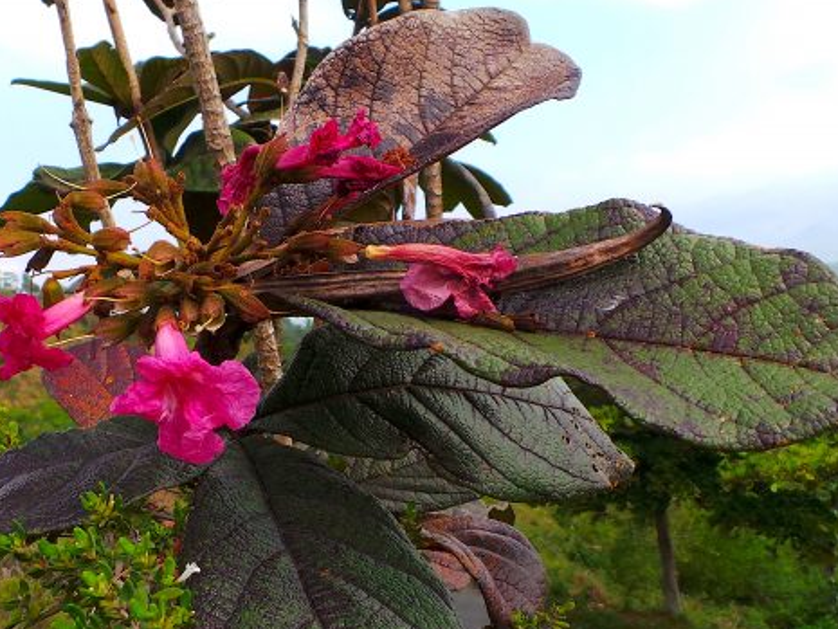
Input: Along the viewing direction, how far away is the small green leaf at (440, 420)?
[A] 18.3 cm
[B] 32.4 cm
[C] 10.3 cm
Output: [B] 32.4 cm
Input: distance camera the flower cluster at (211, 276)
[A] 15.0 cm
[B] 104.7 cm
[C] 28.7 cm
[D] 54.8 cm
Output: [C] 28.7 cm
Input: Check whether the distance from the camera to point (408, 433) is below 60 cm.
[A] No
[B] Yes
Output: [B] Yes
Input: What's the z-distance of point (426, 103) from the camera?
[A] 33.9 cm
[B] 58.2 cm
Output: [A] 33.9 cm
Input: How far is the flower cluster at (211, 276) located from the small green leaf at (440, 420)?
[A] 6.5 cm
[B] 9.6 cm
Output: [B] 9.6 cm
